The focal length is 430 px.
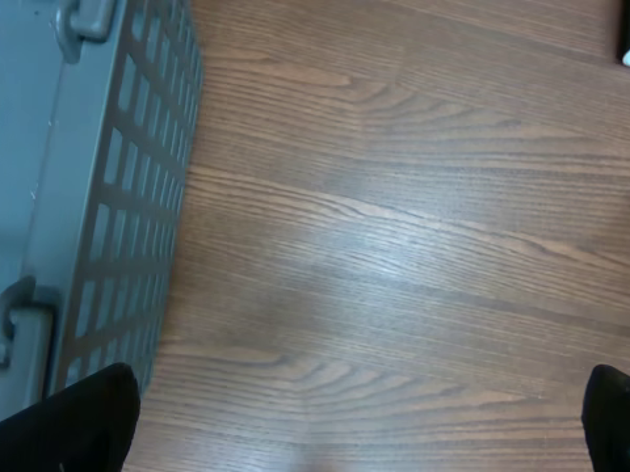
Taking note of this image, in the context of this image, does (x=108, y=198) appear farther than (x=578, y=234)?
No

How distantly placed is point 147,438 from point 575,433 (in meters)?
0.42

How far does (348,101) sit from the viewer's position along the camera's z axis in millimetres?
431

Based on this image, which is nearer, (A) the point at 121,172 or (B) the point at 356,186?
(A) the point at 121,172

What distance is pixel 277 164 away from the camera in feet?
1.40

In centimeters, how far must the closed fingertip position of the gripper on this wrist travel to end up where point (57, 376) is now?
13.7

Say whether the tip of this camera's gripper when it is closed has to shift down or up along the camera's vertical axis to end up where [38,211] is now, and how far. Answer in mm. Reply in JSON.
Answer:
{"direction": "up", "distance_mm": 44}

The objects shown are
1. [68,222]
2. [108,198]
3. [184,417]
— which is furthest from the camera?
[184,417]

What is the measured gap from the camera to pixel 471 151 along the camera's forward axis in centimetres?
42.9

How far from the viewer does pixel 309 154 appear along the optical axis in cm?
42.7

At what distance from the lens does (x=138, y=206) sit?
0.861 feet

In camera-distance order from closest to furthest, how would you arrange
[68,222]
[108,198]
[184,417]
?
[68,222] → [108,198] → [184,417]

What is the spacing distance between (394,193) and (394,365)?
17.1 cm

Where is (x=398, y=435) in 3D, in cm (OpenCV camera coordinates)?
(8.2, 19.6, 41.0)

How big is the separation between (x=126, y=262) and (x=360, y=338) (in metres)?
0.24

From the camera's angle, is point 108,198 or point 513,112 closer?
point 108,198

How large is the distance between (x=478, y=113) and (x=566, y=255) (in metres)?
0.18

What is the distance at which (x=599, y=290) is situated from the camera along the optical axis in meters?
0.42

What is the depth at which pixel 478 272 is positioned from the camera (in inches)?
16.58

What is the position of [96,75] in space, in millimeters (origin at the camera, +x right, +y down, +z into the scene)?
(-90, -66, 184)

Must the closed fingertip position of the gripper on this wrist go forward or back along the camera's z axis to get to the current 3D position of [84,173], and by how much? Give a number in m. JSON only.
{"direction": "forward", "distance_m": 0.088}

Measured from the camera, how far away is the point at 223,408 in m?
0.41

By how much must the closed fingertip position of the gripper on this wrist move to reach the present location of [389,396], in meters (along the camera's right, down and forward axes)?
(0.065, 0.124, 0.318)

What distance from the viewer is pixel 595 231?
16.77 inches

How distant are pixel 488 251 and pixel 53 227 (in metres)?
0.37

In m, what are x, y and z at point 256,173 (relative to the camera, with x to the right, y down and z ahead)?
(-0.056, -0.061, 0.425)

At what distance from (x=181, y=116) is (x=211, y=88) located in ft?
0.33
